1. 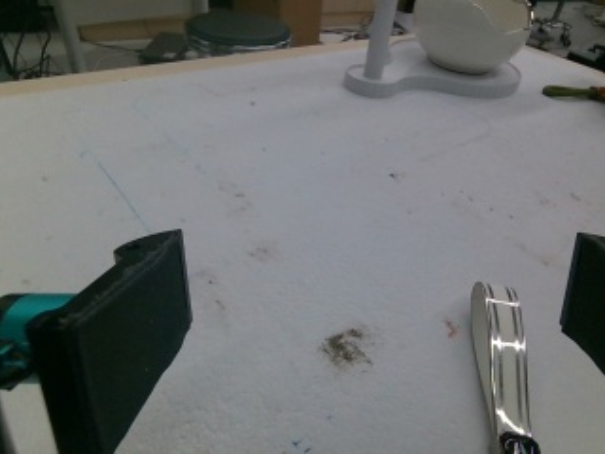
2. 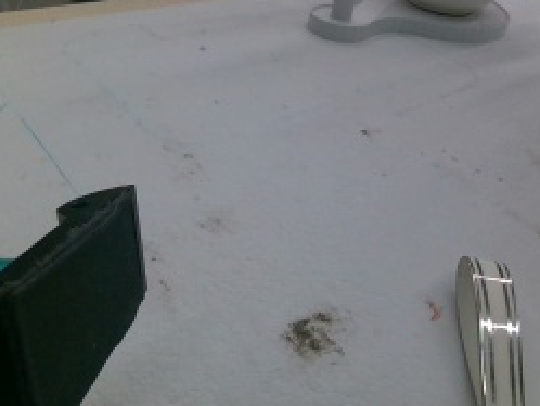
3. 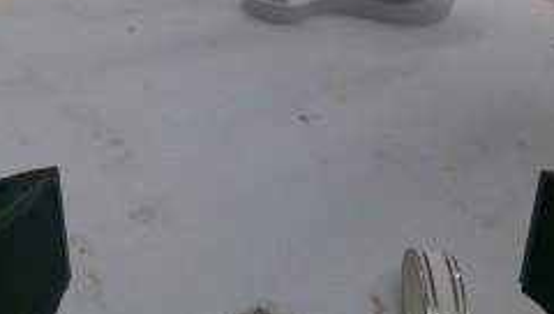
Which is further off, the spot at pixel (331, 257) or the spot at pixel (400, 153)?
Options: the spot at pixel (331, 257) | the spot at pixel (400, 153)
the spot at pixel (400, 153)
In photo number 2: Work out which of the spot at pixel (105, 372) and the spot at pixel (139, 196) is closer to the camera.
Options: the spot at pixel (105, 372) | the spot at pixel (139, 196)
the spot at pixel (105, 372)
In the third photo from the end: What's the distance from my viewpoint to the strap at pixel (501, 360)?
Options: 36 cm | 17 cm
17 cm
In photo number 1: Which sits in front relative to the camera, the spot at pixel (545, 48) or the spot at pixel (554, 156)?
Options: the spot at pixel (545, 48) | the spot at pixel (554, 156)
the spot at pixel (554, 156)
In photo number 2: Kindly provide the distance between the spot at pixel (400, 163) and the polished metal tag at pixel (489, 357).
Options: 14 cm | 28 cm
14 cm
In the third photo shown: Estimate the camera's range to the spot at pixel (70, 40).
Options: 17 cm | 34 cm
34 cm
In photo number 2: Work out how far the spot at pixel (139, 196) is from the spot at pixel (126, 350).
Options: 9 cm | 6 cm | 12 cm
9 cm
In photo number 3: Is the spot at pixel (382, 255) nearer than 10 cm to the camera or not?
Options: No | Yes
No
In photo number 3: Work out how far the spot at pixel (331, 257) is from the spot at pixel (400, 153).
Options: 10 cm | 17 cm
10 cm
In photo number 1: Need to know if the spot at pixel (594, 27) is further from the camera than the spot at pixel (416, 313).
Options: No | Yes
Yes
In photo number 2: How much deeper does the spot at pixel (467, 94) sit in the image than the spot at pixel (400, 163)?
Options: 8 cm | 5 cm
8 cm
